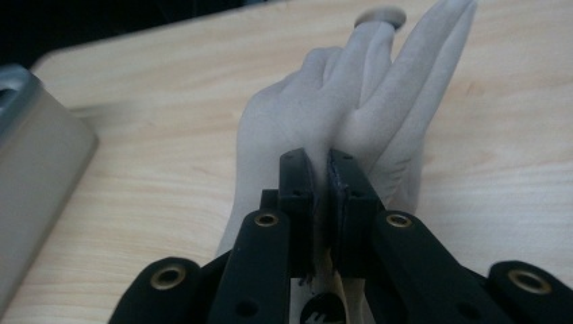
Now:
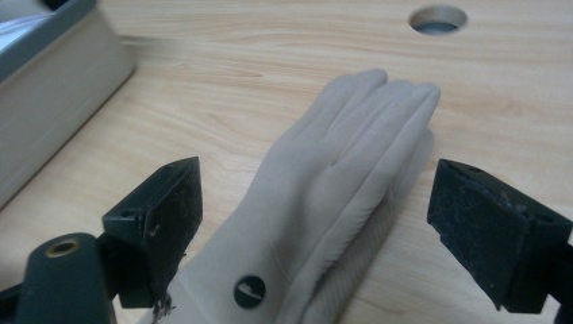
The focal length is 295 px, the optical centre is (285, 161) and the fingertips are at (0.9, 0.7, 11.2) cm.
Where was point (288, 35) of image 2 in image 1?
[246, 69]
